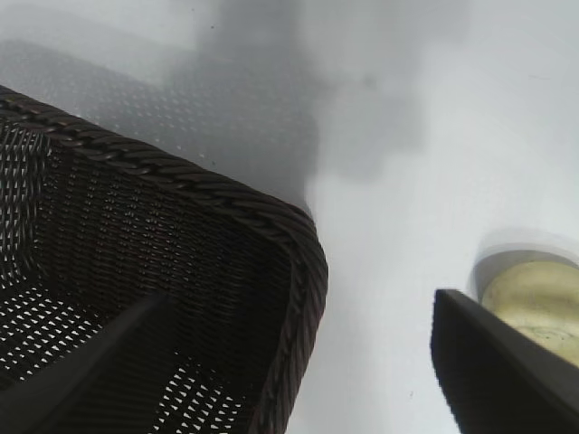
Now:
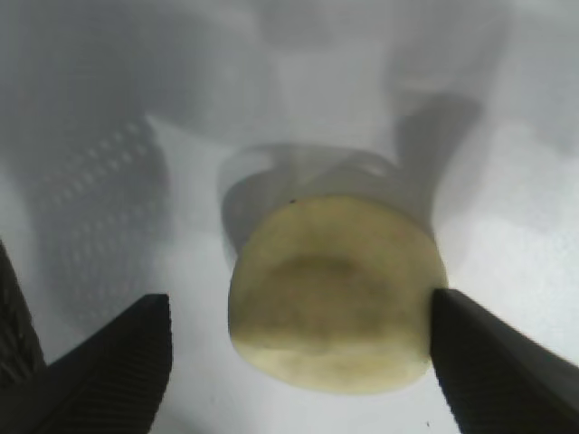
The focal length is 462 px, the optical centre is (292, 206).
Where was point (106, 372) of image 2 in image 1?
on the gripper
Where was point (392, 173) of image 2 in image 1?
out of view
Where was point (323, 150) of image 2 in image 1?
[554, 233]
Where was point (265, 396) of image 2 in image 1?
hidden
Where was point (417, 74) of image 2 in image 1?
out of view
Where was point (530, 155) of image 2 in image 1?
out of view
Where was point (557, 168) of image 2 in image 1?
out of view
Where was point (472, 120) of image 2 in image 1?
out of view
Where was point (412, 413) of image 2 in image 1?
out of view
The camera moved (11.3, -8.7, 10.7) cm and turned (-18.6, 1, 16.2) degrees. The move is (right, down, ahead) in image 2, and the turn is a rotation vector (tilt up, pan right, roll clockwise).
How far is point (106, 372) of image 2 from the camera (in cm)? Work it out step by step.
In image 1: it moves with the camera, so can't triangulate
Estimated depth ≈ 8.5 cm
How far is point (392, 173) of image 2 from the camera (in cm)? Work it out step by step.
In image 1: out of view, so can't triangulate
Estimated depth ≈ 12.7 cm
